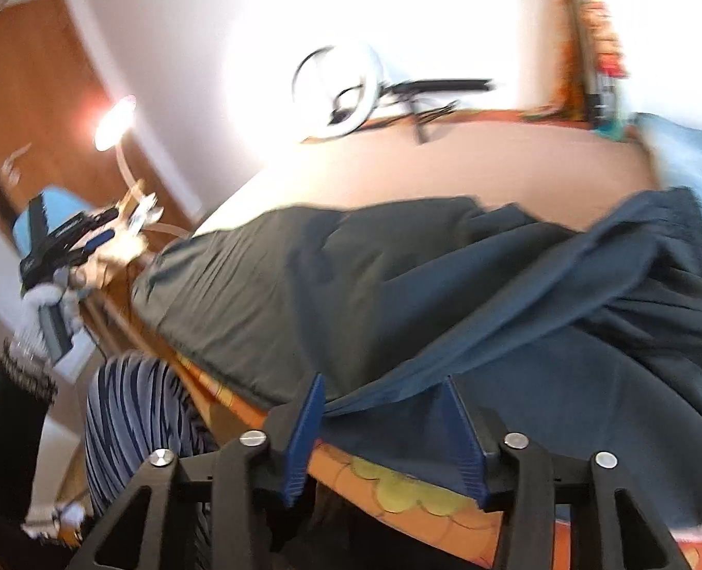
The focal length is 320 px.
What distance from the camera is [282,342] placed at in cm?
27.4

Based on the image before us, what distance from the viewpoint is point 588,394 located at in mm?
141

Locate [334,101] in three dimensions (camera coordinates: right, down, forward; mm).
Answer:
(-46, -429, 661)

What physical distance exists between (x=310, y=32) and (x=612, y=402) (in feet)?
2.654

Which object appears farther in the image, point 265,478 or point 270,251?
point 270,251

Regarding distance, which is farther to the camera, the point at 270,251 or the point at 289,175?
the point at 289,175

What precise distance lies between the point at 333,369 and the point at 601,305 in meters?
0.198

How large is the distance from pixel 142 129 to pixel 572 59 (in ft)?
6.197

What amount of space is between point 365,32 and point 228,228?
47.5cm

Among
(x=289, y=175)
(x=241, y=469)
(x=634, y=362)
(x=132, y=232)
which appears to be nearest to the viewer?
(x=241, y=469)

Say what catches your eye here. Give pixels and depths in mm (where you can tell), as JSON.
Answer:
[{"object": "orange side panel", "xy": [412, 495], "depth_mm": 162}, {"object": "white ring light", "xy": [345, 93]}, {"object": "bed", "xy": [505, 170], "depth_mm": 339}]

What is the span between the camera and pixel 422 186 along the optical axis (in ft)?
1.226

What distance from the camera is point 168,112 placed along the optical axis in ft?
3.686

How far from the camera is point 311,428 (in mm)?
89

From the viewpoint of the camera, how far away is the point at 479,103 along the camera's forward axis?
502mm

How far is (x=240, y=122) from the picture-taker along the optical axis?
938 mm

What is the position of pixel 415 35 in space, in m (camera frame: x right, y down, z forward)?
(0.109, -0.473, 0.458)

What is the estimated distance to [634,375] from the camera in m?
0.129
